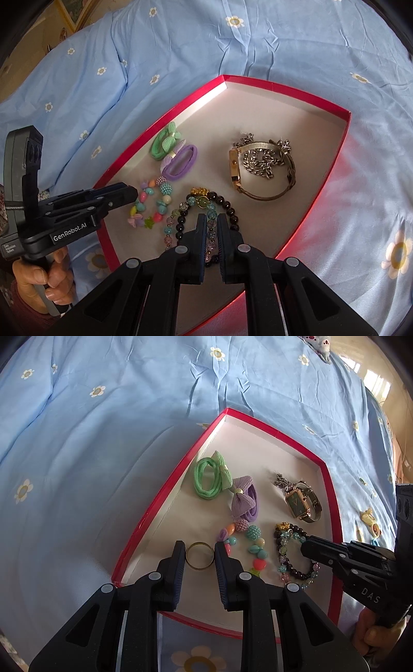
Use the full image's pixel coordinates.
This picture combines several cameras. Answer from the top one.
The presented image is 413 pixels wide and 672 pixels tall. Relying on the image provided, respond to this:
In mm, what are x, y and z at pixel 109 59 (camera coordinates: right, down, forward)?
(-467, -549, 468)

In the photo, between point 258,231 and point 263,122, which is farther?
point 263,122

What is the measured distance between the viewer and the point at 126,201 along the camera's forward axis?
155mm

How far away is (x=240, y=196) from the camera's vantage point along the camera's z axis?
0.137 metres

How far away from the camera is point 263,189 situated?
134mm

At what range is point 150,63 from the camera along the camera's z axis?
1.481 feet

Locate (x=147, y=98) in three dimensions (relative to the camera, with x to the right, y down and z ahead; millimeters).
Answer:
(-175, -220, 380)

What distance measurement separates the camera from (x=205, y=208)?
0.141 m

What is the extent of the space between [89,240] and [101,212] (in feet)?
0.344

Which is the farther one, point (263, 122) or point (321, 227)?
point (263, 122)

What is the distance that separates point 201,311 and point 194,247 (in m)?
0.066

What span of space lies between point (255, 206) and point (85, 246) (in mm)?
218

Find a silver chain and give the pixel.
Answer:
(263,157)

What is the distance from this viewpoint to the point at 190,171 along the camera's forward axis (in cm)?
17.2

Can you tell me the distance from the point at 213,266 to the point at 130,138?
0.908 ft

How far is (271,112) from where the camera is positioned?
0.598 ft

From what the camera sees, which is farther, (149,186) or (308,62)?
(308,62)

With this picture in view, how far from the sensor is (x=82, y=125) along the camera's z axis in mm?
450
